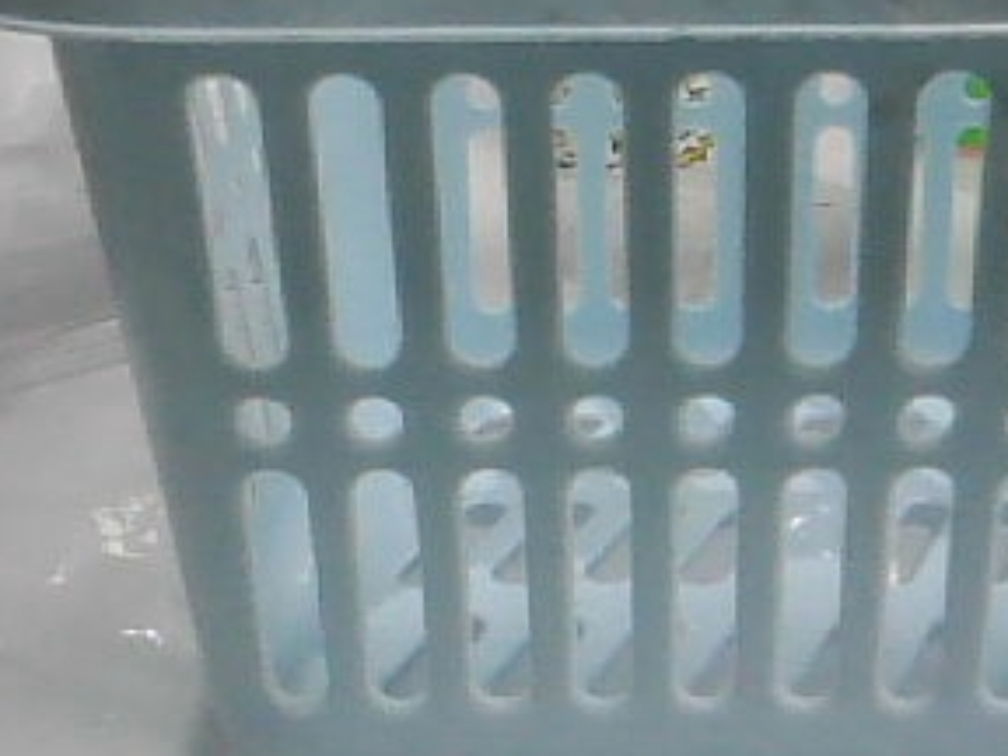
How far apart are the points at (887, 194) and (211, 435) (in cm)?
12.4
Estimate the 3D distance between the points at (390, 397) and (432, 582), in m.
0.040
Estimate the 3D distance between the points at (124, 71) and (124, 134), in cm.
1.2
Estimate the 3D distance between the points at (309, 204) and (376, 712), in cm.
10.5
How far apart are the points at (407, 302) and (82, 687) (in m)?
0.152
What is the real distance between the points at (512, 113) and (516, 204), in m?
0.016
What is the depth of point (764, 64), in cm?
26.6
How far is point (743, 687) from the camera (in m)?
0.323
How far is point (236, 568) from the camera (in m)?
0.313
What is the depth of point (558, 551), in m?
0.309
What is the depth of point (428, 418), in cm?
29.5
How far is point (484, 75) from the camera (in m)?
0.266
